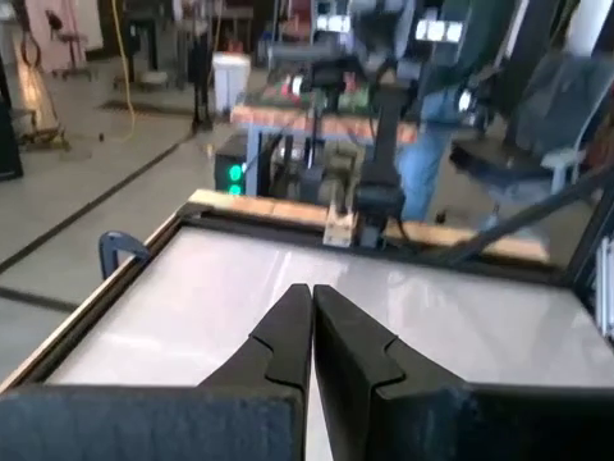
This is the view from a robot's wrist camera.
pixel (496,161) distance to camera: 2301 millimeters
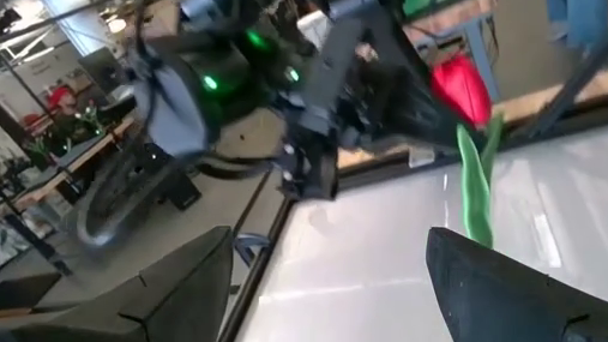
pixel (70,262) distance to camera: 3462 millimeters
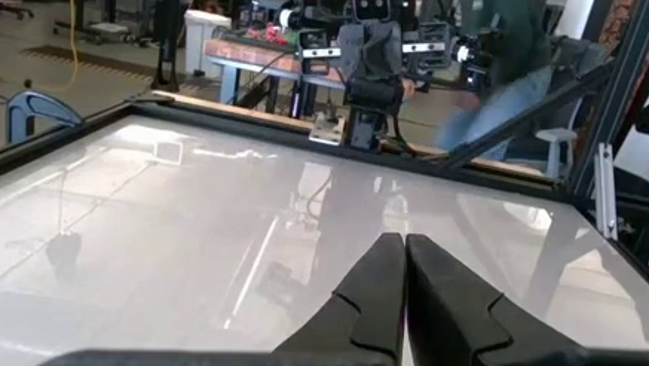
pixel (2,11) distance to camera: 5170 millimeters
